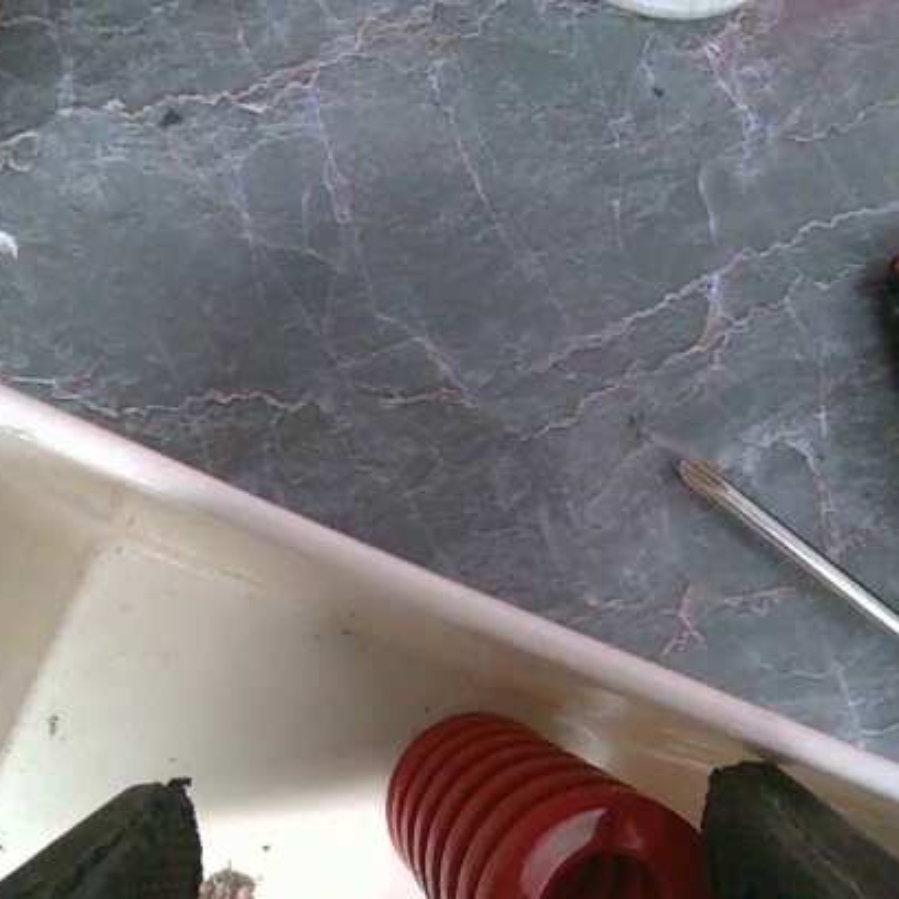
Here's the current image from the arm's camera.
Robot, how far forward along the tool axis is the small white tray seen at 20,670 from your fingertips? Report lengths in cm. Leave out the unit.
3.0

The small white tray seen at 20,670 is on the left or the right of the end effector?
left

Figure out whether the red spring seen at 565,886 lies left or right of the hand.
right

